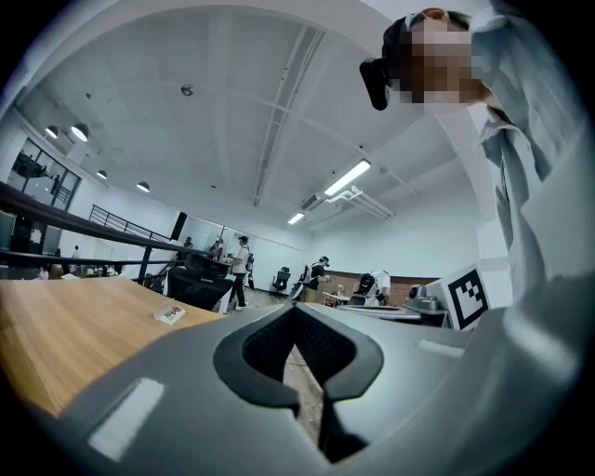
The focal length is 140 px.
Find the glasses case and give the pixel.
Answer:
(171, 314)

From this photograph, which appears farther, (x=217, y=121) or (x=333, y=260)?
(x=333, y=260)

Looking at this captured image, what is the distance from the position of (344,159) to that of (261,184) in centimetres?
268.1

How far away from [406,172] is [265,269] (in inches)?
212.81

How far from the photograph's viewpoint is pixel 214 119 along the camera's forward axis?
2321 mm

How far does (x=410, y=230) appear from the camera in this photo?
2.442 metres

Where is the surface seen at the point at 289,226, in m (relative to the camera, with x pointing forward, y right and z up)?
(6.050, -0.161, 0.221)

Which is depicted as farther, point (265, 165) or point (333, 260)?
point (333, 260)

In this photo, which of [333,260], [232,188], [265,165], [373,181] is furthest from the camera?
[232,188]

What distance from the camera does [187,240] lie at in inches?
190.92

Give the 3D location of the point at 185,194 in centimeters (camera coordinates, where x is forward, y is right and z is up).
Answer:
(483.9, -443.0, 150.8)

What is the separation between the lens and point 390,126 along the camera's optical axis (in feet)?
5.476

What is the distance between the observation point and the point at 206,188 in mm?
5266

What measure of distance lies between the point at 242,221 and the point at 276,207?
1566mm

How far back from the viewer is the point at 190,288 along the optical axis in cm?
85.2

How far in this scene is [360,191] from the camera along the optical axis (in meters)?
2.486

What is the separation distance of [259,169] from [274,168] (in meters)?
0.460

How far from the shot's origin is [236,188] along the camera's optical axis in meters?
5.253
